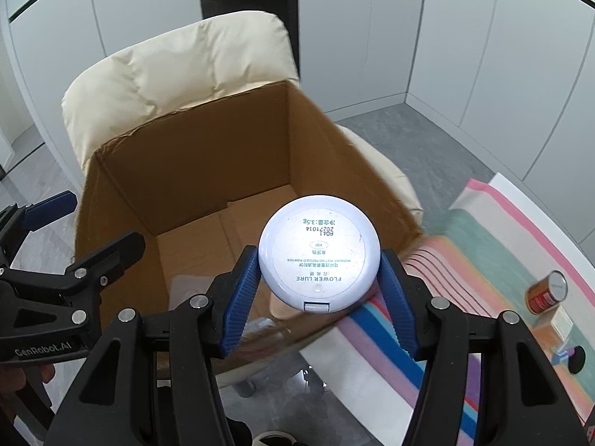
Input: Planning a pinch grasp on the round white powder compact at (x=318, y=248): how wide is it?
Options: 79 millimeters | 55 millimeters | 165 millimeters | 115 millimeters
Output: 55 millimeters
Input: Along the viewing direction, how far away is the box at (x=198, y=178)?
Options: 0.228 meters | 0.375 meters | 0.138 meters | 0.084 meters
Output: 0.375 meters
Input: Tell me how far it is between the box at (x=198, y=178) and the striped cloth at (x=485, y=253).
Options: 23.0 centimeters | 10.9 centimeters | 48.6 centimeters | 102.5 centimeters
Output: 48.6 centimeters
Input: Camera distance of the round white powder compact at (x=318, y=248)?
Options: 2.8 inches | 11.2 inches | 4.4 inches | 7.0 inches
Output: 4.4 inches
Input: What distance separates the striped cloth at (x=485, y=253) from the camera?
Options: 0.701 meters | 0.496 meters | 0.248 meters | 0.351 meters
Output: 0.351 meters
